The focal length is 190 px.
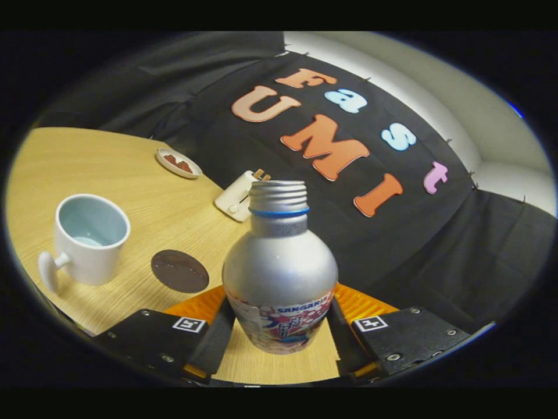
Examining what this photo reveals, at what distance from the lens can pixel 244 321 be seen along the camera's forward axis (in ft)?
0.33

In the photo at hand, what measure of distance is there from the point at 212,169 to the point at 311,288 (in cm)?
88.3

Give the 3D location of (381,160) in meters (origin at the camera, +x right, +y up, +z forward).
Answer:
(0.489, 0.268, 0.773)

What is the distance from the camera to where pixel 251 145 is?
82.9 cm

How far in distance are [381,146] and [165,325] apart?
99.4cm

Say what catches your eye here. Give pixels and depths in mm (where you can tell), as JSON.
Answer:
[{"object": "white toaster-like box", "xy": [236, 198]}, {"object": "dark round coaster", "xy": [180, 270], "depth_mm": 256}, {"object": "white cup", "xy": [90, 239]}, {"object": "silver aluminium bottle", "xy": [279, 273], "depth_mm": 86}, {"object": "wooden table", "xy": [131, 192]}, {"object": "small white dish", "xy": [179, 163]}]

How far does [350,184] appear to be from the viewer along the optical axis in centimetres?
79.5

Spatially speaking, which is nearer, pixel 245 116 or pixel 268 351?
pixel 268 351

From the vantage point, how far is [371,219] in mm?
788

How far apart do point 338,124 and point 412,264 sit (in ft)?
3.01

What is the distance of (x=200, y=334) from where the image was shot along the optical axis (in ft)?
0.20

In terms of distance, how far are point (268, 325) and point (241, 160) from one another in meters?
0.84

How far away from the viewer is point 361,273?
80.9 cm

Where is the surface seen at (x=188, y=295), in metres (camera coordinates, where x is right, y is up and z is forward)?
(-0.132, -0.144, 0.222)

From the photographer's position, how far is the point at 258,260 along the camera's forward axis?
0.09m

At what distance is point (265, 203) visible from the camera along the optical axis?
93 millimetres

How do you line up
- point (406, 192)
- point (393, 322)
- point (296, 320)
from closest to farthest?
point (393, 322) < point (296, 320) < point (406, 192)

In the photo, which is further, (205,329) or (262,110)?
(262,110)
